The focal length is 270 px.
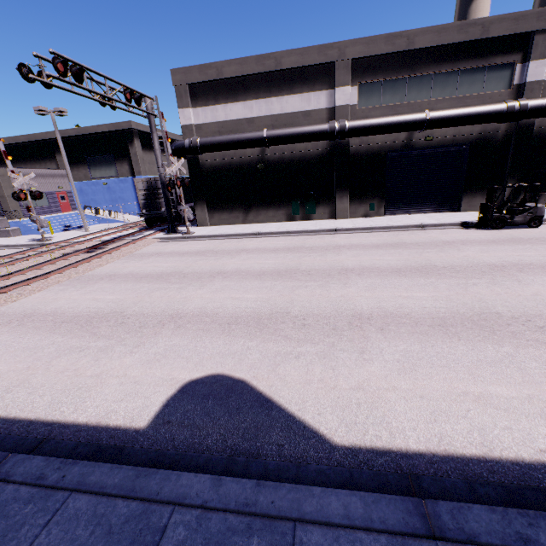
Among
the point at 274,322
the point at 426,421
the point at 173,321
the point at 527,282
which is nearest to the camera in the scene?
the point at 426,421

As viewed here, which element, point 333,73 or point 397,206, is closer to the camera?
point 333,73

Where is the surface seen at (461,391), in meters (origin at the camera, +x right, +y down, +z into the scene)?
(3.00, 1.88, 4.34)

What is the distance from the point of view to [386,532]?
8.19 ft

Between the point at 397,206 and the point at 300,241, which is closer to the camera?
the point at 300,241

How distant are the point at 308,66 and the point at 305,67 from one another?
169mm

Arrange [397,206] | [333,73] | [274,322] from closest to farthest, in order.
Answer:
1. [274,322]
2. [333,73]
3. [397,206]

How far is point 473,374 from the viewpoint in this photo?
4.67m

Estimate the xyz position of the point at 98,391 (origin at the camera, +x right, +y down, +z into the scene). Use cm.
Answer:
(-320, 217, 500)

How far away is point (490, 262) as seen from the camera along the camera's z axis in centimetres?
984

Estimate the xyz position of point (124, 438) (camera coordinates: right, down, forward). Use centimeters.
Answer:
(-217, 242, 400)

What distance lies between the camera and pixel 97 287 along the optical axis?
10.7 m

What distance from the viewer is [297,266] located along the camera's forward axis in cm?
1116

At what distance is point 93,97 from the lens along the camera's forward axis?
1381 centimetres

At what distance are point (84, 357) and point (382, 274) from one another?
29.4ft

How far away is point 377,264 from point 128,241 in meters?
15.1

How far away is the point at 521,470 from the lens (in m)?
3.16

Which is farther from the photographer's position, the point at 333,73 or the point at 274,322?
the point at 333,73

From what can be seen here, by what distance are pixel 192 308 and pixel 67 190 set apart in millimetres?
36616

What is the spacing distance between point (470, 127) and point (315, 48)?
1110cm

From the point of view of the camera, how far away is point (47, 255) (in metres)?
15.3

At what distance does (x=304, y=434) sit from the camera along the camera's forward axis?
3.82m

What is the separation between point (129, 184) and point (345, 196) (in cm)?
2737
